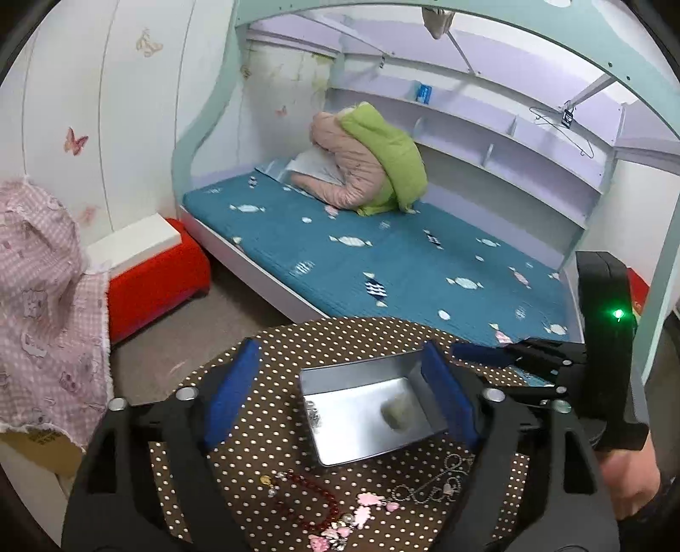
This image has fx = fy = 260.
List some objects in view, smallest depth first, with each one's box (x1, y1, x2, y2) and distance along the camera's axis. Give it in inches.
silver metal tray: [299, 350, 446, 467], 10.5 in
red stool: [108, 219, 210, 344], 33.3 in
bed: [183, 170, 569, 346], 40.8 in
blue can: [416, 84, 432, 105], 48.1 in
green blanket: [339, 102, 428, 216], 48.5 in

